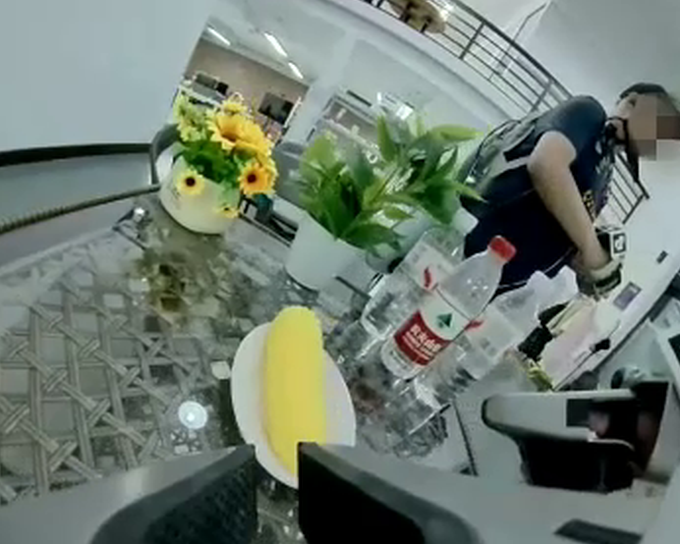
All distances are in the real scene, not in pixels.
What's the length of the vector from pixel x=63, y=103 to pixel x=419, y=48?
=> 4.348m
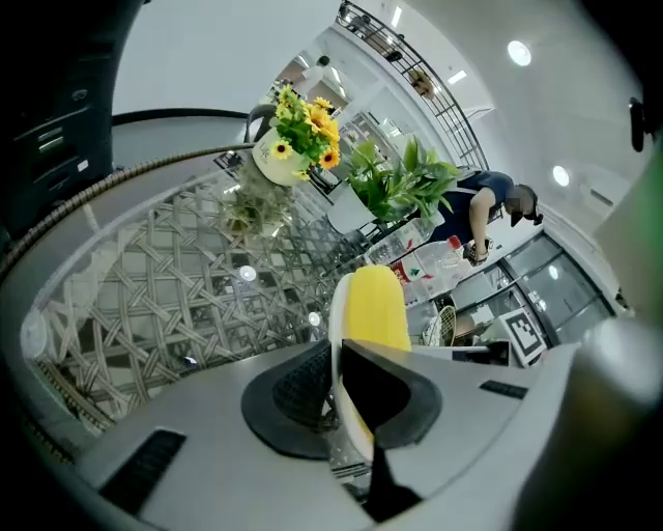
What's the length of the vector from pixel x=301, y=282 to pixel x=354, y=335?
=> 0.138m
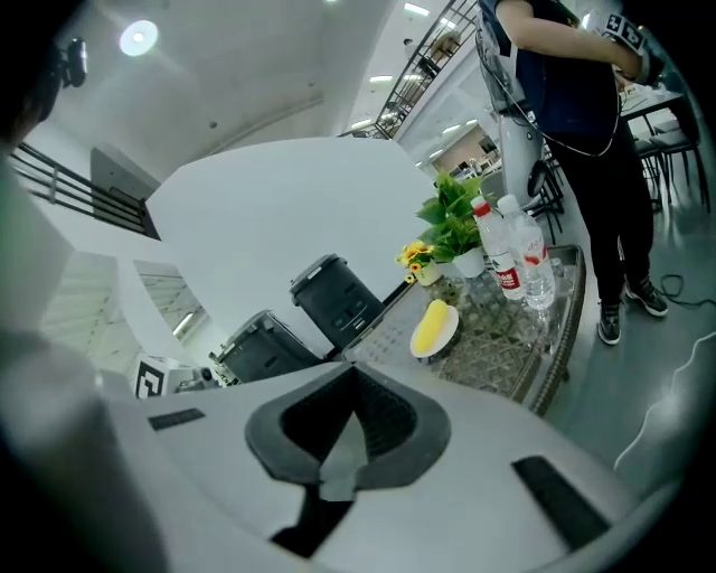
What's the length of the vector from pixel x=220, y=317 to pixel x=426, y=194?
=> 3.665m
